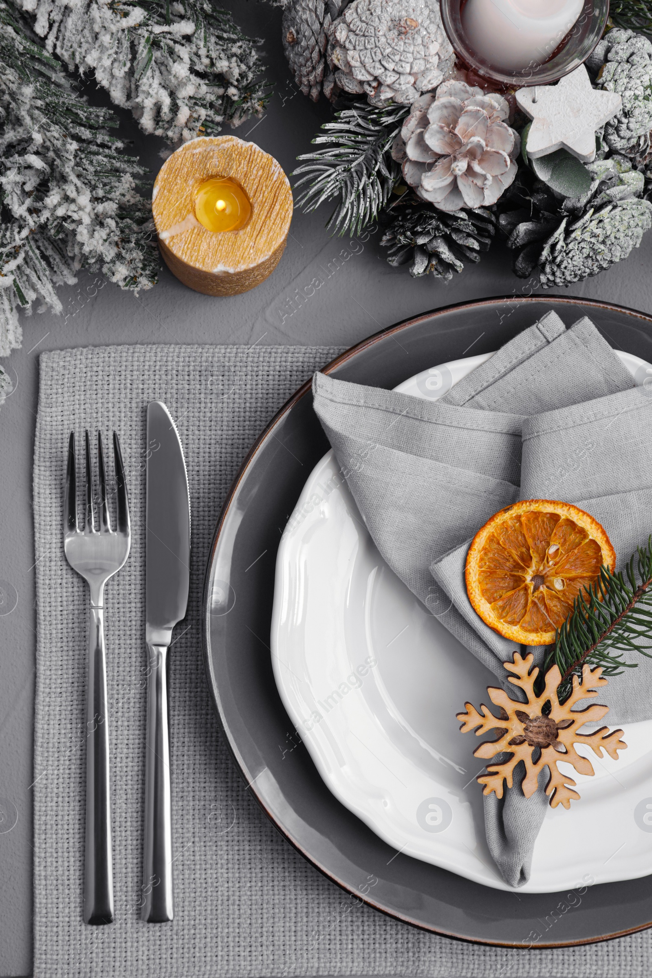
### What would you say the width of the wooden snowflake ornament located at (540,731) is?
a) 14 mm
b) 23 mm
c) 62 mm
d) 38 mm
c

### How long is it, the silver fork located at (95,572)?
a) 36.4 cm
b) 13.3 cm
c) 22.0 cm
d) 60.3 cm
c

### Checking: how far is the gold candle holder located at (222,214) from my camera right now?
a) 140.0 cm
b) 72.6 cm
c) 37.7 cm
c

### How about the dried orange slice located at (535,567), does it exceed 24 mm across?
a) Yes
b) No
a

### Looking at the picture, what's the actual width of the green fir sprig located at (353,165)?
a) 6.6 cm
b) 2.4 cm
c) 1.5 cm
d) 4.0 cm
d

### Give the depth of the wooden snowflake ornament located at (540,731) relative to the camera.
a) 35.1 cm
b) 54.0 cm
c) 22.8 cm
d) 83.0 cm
a

